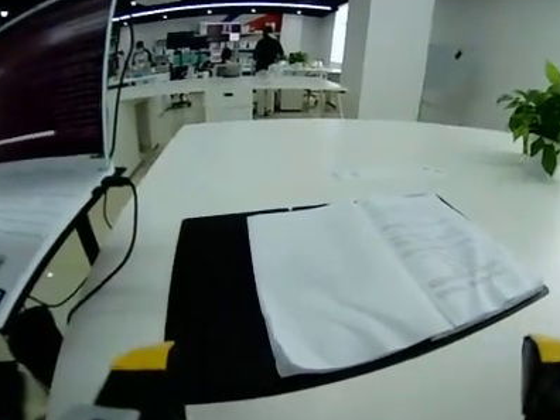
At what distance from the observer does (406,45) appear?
2.47 m

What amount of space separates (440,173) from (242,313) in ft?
1.96

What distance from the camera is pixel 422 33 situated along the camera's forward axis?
2.40 meters

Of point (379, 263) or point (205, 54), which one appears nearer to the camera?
point (379, 263)

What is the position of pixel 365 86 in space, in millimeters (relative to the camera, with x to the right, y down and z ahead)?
(793, -1218, 2660)

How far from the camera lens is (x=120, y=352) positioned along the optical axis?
26.4cm

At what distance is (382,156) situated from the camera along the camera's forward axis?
76.0cm

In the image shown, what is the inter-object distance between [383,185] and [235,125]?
0.66 meters

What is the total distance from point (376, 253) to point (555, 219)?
1.552 feet

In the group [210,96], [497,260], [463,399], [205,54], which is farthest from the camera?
[205,54]

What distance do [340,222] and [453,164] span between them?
48.4cm

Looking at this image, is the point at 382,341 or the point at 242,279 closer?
the point at 382,341

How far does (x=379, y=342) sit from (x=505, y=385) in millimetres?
143

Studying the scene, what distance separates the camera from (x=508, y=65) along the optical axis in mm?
2019

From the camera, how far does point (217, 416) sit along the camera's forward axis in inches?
8.28

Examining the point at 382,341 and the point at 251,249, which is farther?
the point at 251,249

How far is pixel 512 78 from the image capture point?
199.5 centimetres

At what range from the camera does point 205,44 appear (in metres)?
4.60

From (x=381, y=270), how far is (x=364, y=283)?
0.03 m

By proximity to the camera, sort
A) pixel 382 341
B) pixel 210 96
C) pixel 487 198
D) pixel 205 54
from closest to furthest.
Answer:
pixel 382 341, pixel 487 198, pixel 210 96, pixel 205 54

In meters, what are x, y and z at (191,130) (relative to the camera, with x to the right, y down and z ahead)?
(-0.328, -0.277, 1.016)

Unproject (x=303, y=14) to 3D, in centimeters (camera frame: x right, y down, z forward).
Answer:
(28.7, -457.5, 594.1)

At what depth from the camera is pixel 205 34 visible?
14.084ft
